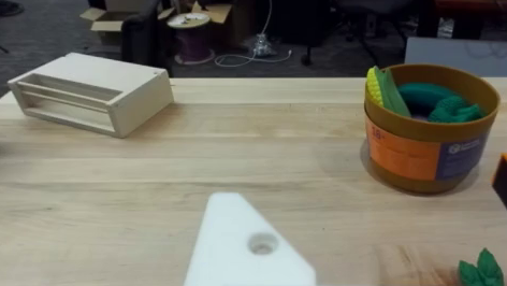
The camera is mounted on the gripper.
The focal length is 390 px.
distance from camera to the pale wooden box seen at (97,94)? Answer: It's 21.2 inches away.
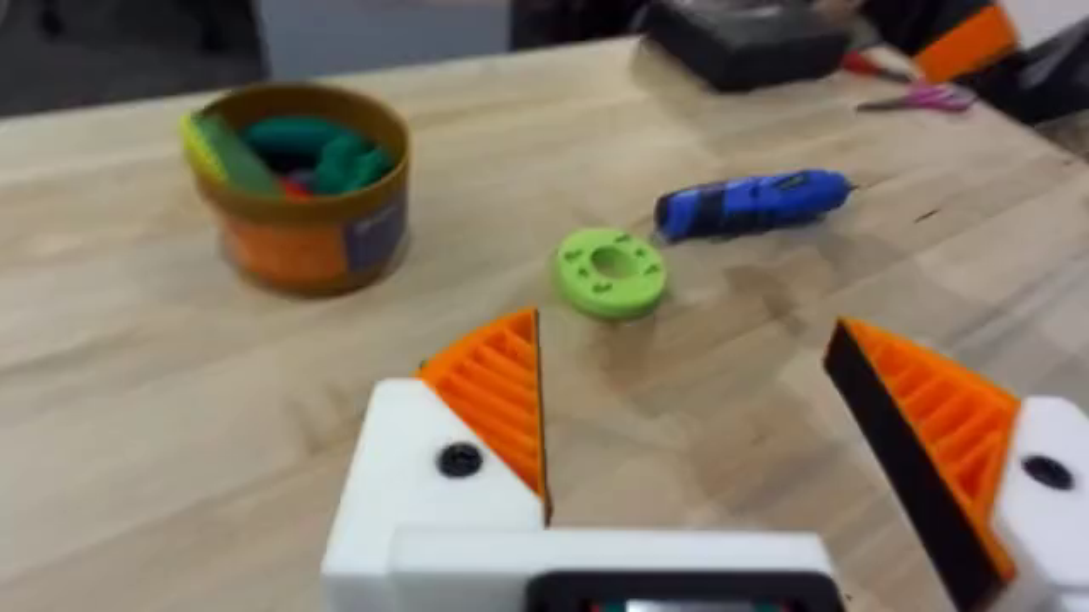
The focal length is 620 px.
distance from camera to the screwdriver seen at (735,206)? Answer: It's 21.4 inches away.
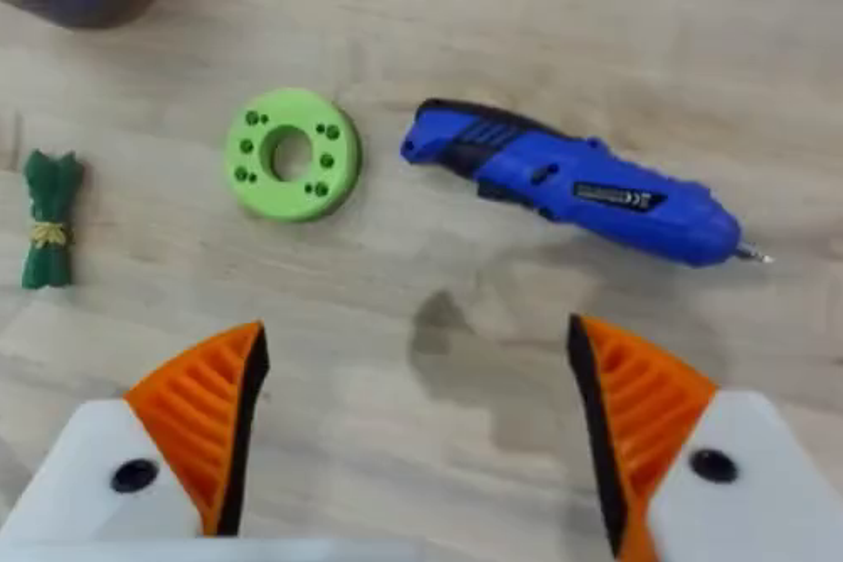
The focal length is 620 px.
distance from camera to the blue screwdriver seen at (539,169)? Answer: It's 14.1 inches away.
